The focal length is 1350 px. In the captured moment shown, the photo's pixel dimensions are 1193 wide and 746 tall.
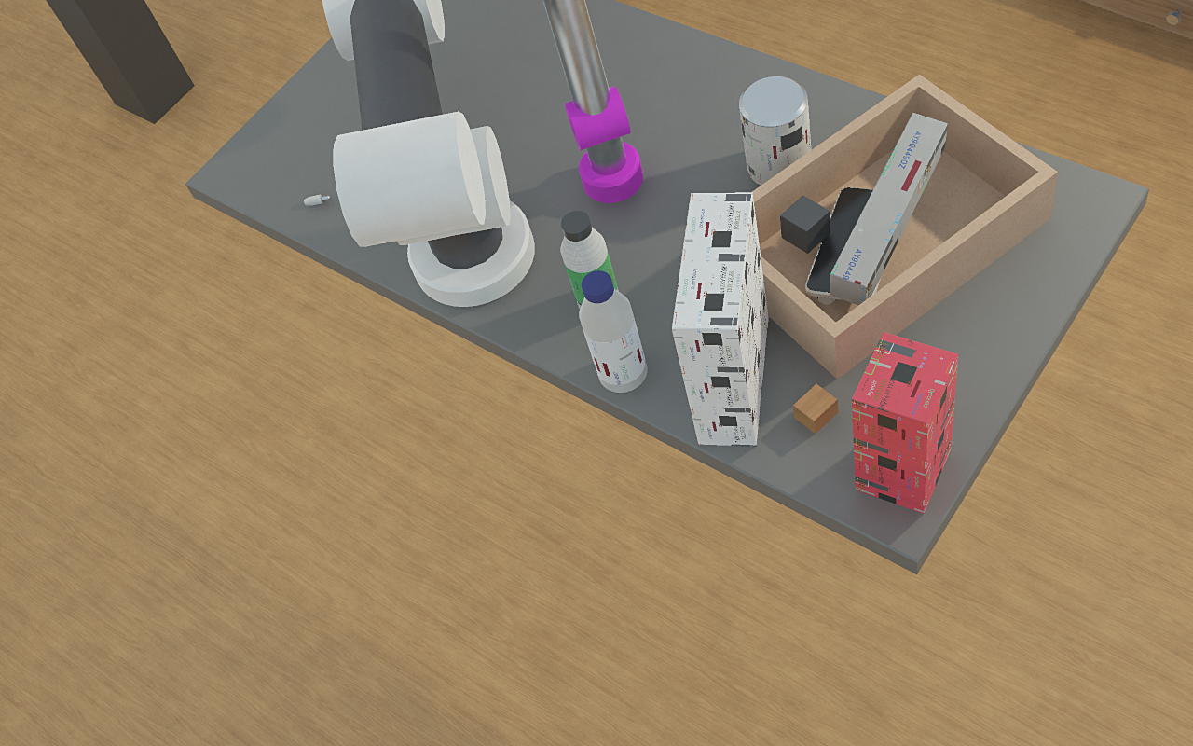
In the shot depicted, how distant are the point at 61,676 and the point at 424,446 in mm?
759

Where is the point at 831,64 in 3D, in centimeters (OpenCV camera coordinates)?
(50.3, -65.8, 288.3)

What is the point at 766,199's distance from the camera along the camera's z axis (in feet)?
4.714

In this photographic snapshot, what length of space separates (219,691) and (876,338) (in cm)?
146.4

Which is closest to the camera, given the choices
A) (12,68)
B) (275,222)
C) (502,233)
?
(502,233)

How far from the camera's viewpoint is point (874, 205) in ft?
4.512

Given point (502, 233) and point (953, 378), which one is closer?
point (953, 378)

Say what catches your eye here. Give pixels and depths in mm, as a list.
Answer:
- box (721,318): 1192 mm

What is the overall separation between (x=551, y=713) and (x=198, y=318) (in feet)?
3.868

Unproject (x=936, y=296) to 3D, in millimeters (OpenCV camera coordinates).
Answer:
(351, -79, 1392)

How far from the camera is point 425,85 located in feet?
4.482

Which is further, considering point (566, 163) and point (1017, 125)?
point (1017, 125)

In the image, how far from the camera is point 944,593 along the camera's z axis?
2.195m

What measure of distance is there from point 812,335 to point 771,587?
98.0cm

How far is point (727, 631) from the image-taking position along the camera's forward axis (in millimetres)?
2226

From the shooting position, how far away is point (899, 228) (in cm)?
138.3

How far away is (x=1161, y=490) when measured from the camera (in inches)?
87.59

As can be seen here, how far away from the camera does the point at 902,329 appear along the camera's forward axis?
4.578 feet
